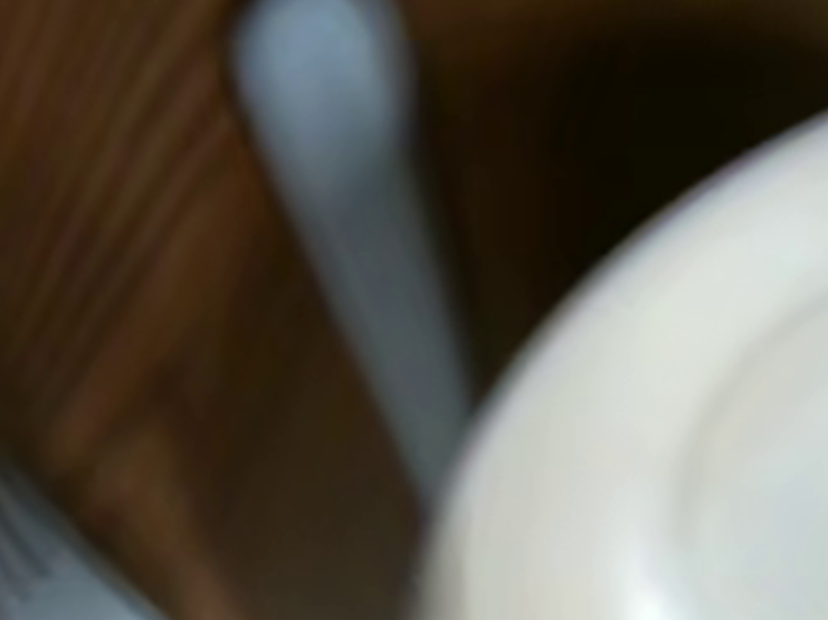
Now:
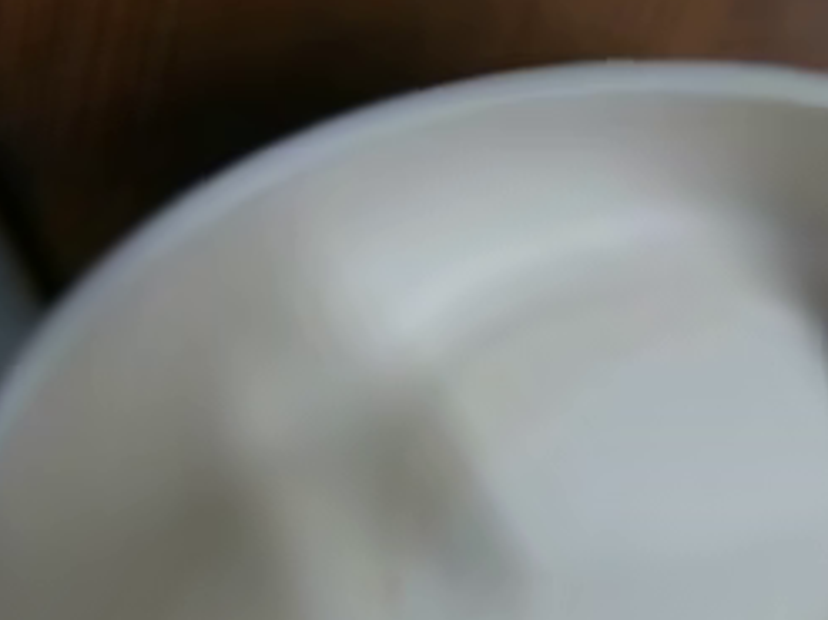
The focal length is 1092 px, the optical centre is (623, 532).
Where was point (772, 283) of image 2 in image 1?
out of view
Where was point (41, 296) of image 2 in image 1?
[421, 193]
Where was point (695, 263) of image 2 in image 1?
out of view
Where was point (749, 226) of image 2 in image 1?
out of view
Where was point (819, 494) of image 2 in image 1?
out of view
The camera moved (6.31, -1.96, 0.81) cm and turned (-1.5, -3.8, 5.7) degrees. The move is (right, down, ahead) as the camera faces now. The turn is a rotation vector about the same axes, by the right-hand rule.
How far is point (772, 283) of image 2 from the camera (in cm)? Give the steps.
Match in image 1: out of view, so can't triangulate
Depth ≈ 16.0 cm
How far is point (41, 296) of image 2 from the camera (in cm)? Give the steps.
Match in image 1: (421, 193)
Lens distortion: small
Without the rotation = (421, 193) rotated by (1.5, 3.8, -5.7) degrees = (460, 184)
Disparity in x = 460 - 41 = 419 px
Pixels from centre = 460 - 623 = -163 px
Depth = (focal length · move right - pixels from centre · move ahead) / disparity = (1092 · 6.31 - (-163) · 0.81) / 419 = (6890.52 - (-132.03)) / 419 = 7022.55 / 419 = 16.8 cm
